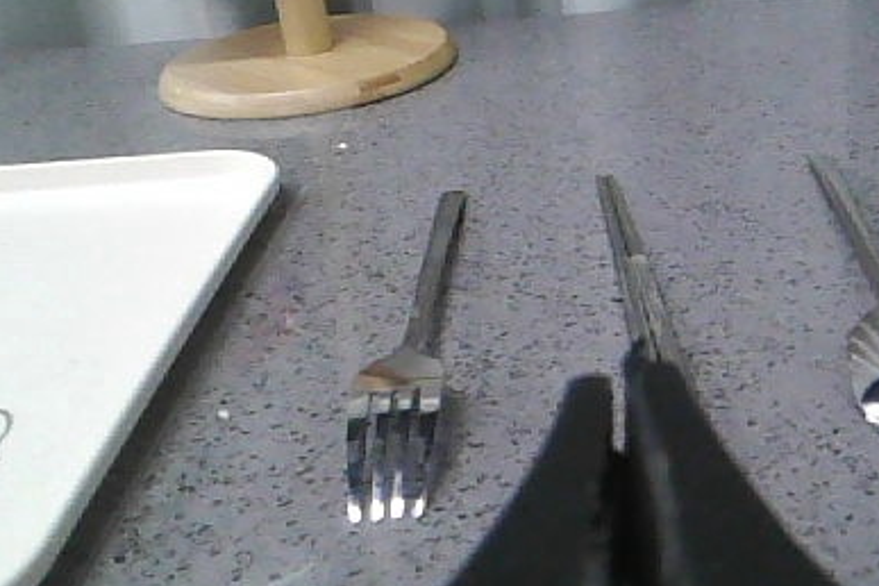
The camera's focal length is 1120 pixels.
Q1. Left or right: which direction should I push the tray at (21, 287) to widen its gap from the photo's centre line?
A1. Left

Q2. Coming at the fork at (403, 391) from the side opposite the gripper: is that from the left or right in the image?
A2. Left

